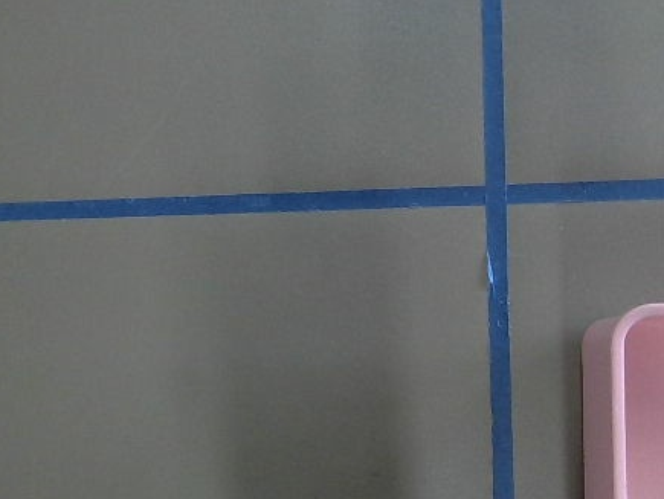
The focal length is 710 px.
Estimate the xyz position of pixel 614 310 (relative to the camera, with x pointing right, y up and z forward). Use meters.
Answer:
(0.137, -0.030, 0.339)

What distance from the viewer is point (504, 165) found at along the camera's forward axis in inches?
13.84

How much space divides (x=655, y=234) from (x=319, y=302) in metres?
0.169

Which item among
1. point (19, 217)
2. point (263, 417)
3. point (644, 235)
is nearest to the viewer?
point (644, 235)

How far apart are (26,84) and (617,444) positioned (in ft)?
1.135

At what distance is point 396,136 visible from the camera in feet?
1.184

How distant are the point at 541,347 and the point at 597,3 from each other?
0.173 meters

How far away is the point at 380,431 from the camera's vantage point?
0.354 meters

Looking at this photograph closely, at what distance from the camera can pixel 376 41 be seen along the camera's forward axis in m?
0.365

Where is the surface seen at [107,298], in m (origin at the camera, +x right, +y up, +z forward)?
(-0.119, -0.026, 0.380)

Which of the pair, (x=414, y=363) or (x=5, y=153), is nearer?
(x=414, y=363)

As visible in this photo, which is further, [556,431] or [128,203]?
[128,203]

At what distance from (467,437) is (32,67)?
305mm

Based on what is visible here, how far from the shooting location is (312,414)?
0.360 m

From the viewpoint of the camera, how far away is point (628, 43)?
345 mm

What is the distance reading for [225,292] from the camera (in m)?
0.370

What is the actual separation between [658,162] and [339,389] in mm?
194

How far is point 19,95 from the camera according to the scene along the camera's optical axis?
395 millimetres

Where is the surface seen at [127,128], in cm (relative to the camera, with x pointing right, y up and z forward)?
(-11.0, 6.5, 38.4)

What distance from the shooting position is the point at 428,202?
14.04 inches

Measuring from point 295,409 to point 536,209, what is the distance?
0.158m

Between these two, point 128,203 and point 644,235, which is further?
point 128,203

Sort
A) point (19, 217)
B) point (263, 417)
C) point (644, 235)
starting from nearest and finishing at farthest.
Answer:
point (644, 235), point (263, 417), point (19, 217)
